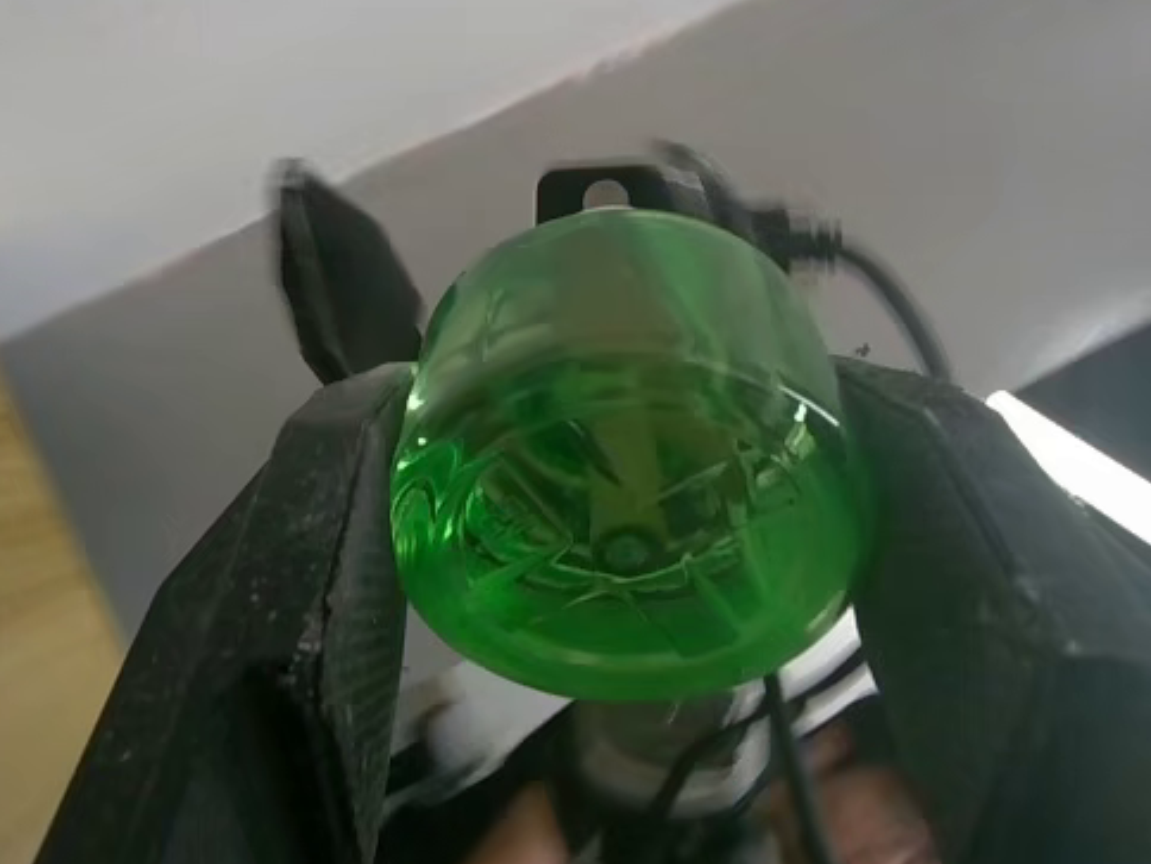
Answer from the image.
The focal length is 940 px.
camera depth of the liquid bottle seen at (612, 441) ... 8 cm
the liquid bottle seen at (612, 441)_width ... 4 cm
